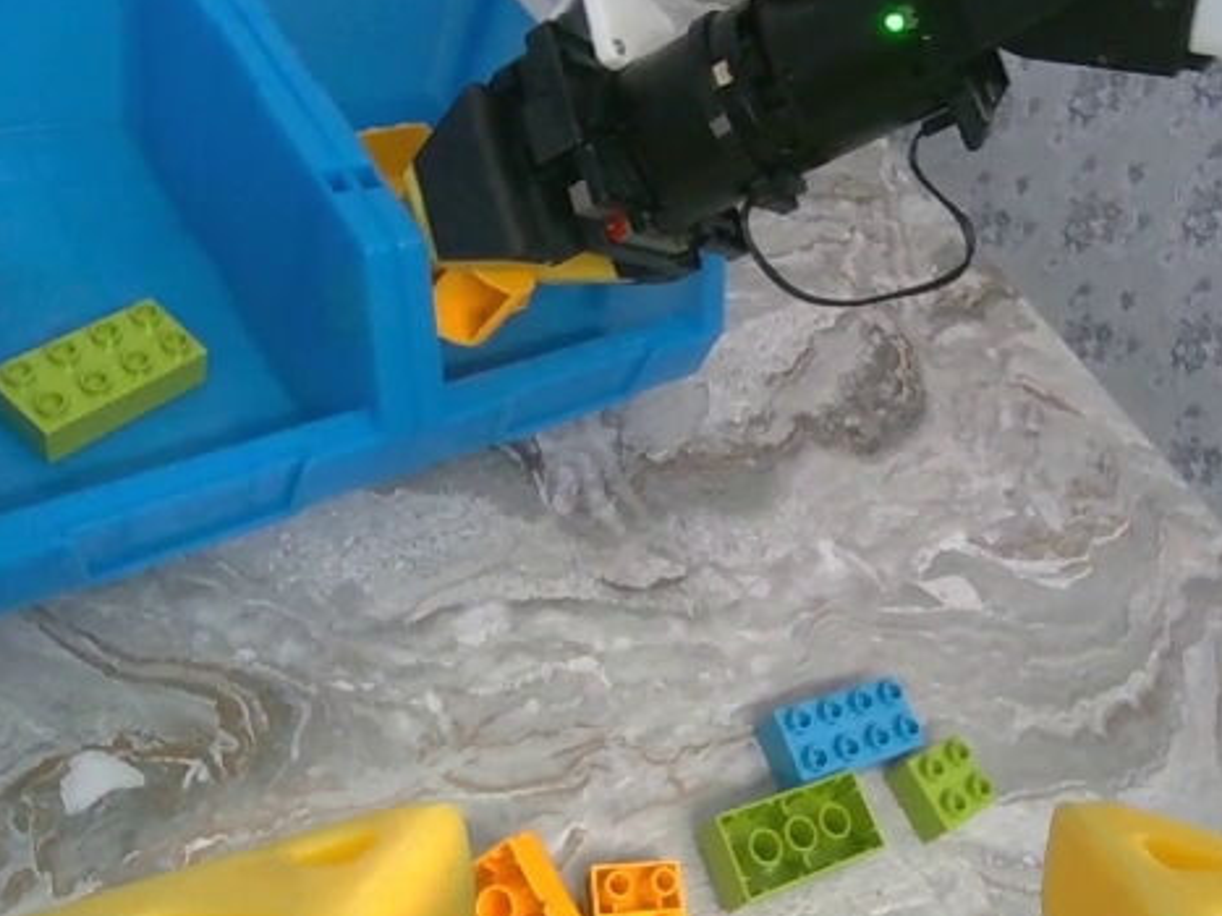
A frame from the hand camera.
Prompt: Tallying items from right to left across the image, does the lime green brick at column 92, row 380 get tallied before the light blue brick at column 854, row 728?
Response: No.

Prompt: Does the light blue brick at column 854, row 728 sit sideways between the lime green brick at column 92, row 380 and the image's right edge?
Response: Yes.

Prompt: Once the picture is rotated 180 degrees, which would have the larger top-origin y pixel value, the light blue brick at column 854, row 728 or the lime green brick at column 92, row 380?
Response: The lime green brick.

